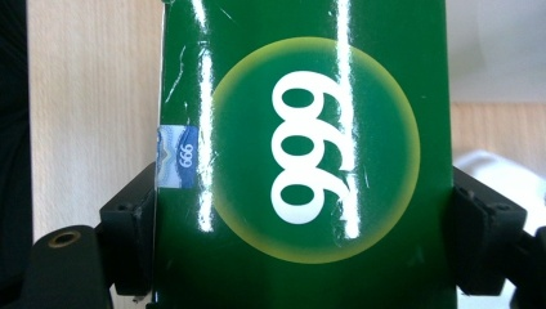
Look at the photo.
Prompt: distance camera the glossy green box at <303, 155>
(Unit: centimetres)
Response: 6.1

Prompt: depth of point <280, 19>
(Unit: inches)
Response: 2.5

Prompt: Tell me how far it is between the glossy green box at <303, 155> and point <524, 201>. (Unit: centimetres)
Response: 17.0

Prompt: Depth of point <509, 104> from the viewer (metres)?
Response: 0.193

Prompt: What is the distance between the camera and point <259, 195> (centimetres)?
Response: 6.1

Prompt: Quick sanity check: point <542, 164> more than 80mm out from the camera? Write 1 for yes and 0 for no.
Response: 1

